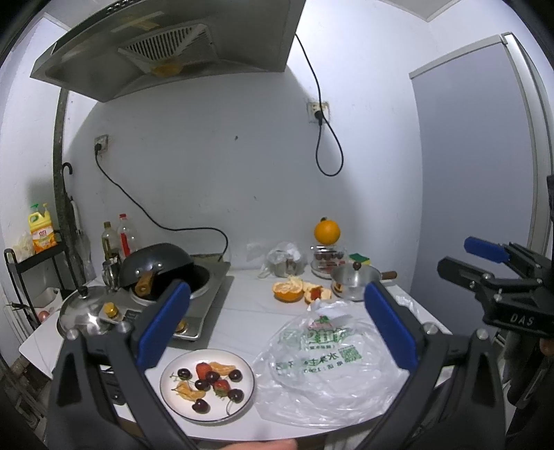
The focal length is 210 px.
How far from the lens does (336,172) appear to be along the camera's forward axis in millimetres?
829

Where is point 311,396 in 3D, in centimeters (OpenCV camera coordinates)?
(6.5, 31.6, 29.0)

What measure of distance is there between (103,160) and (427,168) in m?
1.37

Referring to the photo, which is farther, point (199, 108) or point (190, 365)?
point (199, 108)

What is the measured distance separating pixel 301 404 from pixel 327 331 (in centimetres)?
21.9

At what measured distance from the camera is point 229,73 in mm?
708

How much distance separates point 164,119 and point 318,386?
3.321 feet

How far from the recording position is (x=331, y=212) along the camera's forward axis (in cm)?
86.1

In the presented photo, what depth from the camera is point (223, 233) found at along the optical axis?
81.9 cm

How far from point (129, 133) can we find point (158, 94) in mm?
216

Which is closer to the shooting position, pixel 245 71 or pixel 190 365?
pixel 190 365

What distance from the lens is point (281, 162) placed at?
0.81 meters

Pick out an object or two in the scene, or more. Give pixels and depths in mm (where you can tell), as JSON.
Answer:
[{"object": "black wok", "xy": [156, 270], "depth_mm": 550}, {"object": "steel lid", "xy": [83, 312]}, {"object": "whole orange", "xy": [326, 232], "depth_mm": 717}, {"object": "small steel pot", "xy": [353, 280], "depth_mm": 599}, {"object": "white plate", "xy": [248, 370], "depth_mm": 335}]

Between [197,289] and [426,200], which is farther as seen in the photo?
[426,200]

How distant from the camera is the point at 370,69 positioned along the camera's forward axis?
73.7 cm

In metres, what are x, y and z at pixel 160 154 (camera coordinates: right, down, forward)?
(-0.476, -0.285, 0.752)

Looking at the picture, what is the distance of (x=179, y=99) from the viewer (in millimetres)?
712

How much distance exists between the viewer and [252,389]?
285 millimetres
